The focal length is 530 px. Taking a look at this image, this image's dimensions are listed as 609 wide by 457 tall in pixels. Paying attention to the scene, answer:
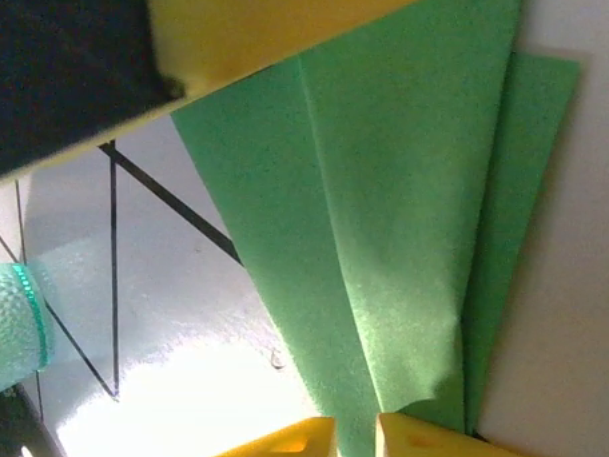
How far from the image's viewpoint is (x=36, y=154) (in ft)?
0.128

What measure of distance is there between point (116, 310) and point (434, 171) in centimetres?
14.3

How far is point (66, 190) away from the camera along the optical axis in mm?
198

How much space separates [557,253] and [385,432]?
3.8 cm

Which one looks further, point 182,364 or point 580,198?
point 182,364

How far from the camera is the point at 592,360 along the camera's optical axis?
63mm

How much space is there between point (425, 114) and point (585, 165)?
22mm

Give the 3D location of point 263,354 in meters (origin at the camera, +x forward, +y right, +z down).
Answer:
(0.120, -0.009, 0.029)

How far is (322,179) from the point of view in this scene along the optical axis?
0.297 ft

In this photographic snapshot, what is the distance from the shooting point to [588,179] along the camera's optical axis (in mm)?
59

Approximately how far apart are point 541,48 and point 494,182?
0.056 feet

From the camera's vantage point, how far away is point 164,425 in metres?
0.173

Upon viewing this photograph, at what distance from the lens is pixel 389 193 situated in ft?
0.257

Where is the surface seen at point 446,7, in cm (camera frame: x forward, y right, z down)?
(6.5, 1.8, -2.7)

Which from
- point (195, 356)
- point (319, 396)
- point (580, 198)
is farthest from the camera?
point (195, 356)

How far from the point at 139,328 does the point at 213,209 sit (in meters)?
0.069

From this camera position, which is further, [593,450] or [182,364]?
[182,364]

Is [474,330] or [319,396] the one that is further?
[319,396]

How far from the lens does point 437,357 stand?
79 millimetres

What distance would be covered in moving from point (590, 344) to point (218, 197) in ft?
0.260

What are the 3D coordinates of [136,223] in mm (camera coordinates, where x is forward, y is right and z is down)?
(157, -48, -1)

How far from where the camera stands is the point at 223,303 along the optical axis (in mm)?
129

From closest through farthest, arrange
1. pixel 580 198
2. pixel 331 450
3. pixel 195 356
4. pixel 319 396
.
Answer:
pixel 580 198 → pixel 331 450 → pixel 319 396 → pixel 195 356
